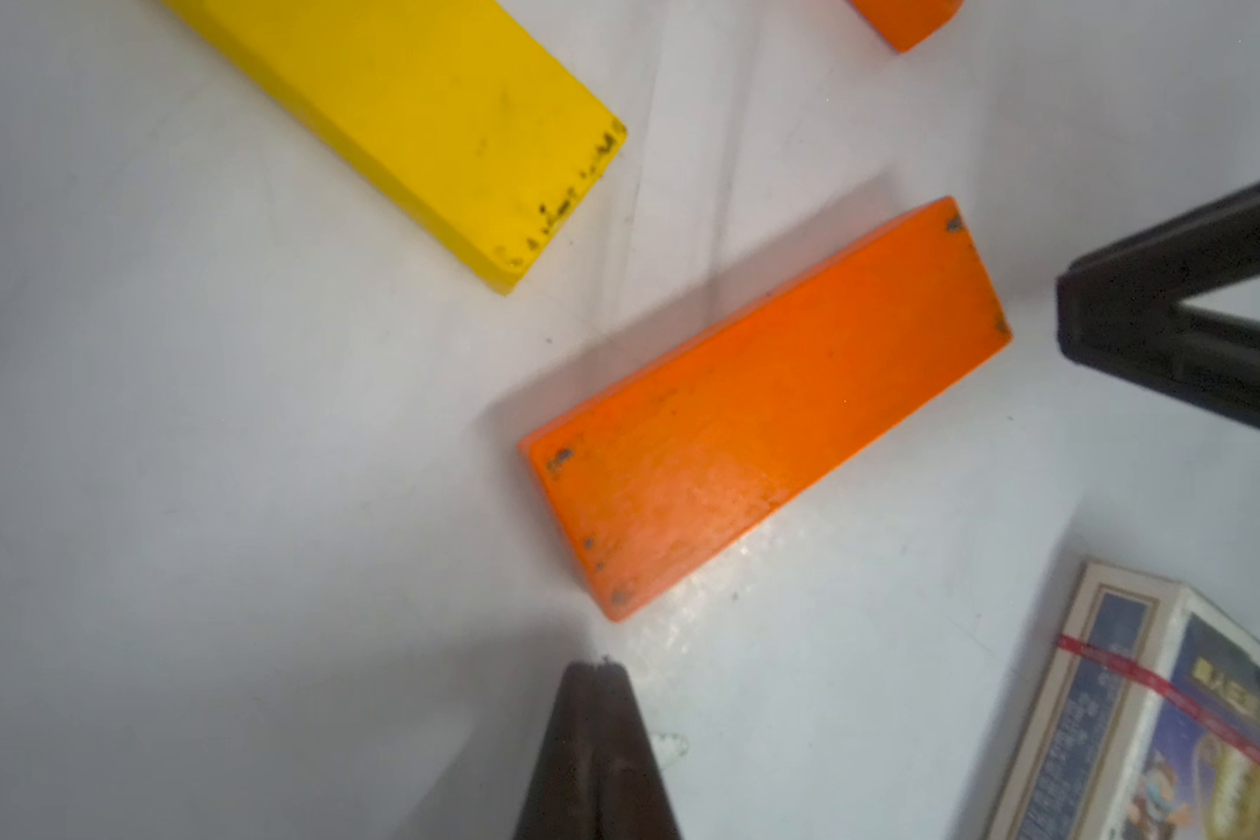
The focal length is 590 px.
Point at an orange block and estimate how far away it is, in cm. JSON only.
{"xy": [764, 409], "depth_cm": 9.5}
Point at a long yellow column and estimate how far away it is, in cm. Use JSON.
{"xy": [342, 51], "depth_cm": 8.0}
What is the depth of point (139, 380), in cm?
8.5
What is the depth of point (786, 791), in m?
0.11
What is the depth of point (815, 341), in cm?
9.7
